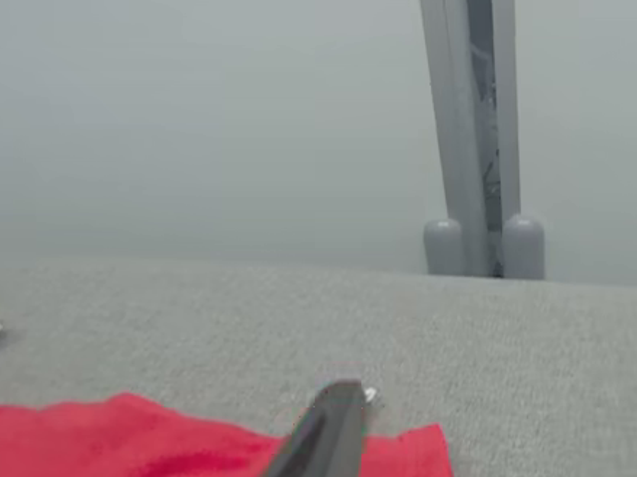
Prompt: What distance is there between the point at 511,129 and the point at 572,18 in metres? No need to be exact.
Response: ~0.10 meters

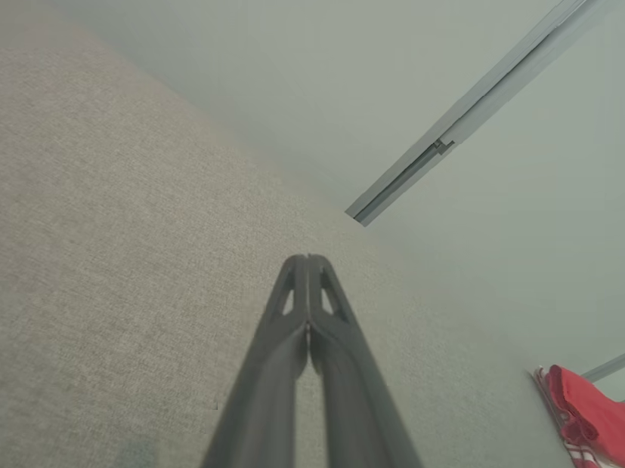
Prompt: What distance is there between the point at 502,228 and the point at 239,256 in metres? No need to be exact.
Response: ~0.77 meters

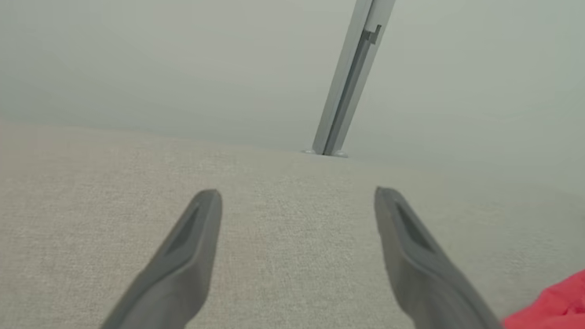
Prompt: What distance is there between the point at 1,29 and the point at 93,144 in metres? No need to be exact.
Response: ~0.36 meters

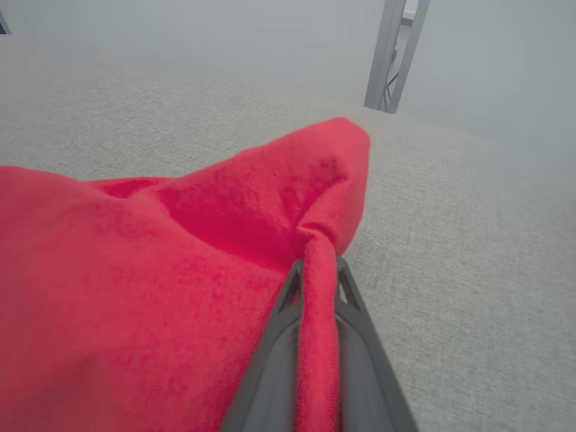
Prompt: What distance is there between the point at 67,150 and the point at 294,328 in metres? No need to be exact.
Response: ~0.24 meters

